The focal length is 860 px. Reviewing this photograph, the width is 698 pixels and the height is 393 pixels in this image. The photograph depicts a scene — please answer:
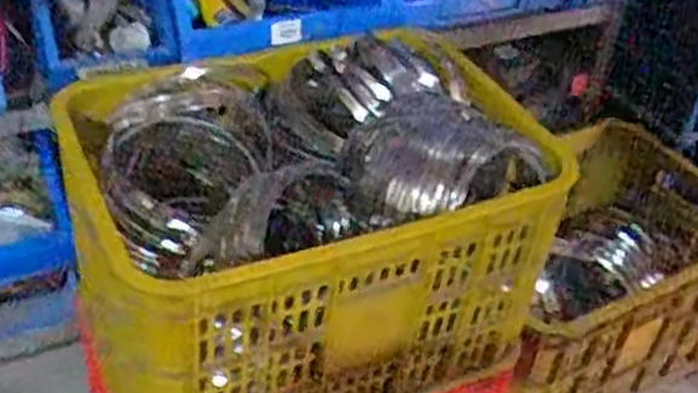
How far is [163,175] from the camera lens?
96.7 centimetres

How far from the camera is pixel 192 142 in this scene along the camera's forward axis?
3.227 feet

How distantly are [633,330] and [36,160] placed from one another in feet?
3.09

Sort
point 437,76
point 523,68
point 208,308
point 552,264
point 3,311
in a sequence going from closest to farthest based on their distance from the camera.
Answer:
1. point 208,308
2. point 437,76
3. point 3,311
4. point 552,264
5. point 523,68

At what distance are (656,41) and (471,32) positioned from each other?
38.7cm

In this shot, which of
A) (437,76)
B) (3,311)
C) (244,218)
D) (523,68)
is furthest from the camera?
(523,68)

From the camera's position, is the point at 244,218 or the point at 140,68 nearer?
the point at 244,218

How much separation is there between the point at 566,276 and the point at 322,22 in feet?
1.92

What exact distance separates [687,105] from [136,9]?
46.04 inches

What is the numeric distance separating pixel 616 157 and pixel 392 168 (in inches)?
28.75

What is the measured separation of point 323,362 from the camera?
3.154 feet

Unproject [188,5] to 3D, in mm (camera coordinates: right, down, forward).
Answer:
(-209, -248, 1103)

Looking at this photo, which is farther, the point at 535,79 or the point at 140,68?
the point at 535,79

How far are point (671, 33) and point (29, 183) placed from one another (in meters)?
1.11

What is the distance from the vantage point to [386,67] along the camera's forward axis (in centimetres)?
101.2

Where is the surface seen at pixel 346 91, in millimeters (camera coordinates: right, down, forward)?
(-3, -122, 994)

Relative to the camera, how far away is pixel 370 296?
0.92 metres

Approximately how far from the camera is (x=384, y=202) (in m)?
0.95

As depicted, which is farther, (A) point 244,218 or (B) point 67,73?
(B) point 67,73

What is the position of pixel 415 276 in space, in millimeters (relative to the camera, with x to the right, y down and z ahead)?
(71, 85, 930)

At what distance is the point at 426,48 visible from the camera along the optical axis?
108.7 cm

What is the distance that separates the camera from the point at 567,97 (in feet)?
5.67

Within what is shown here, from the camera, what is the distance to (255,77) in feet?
3.28
